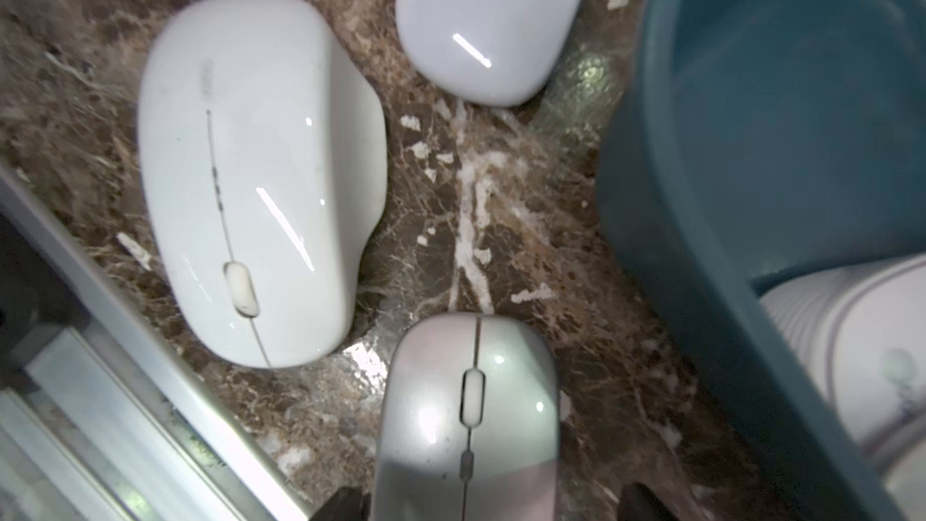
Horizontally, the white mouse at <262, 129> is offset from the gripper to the left.
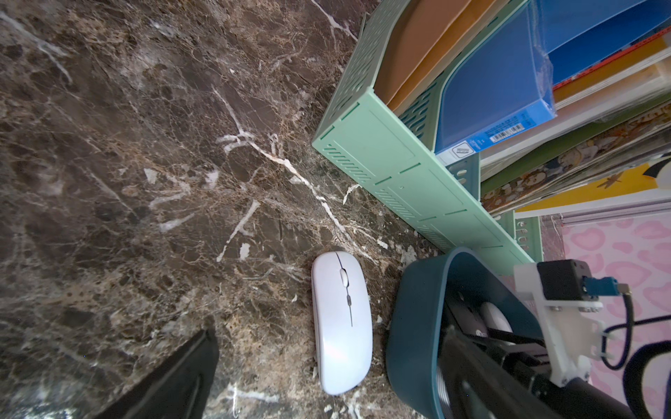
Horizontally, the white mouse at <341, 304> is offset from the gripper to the right.
